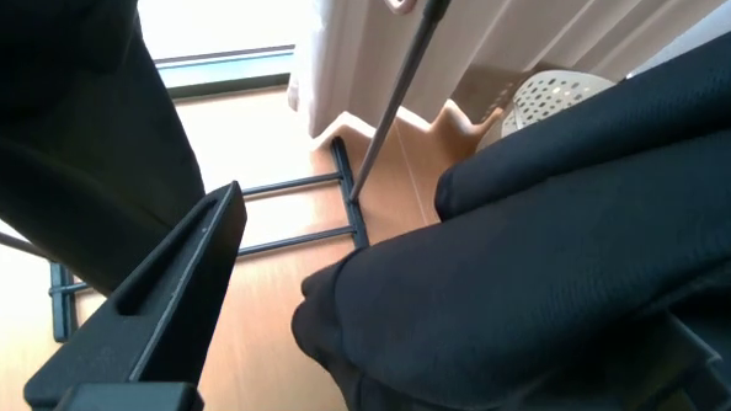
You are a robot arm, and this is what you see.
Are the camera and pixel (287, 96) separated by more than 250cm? No.
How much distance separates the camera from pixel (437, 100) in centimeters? 111.1cm.
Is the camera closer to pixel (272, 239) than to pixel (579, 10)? No.
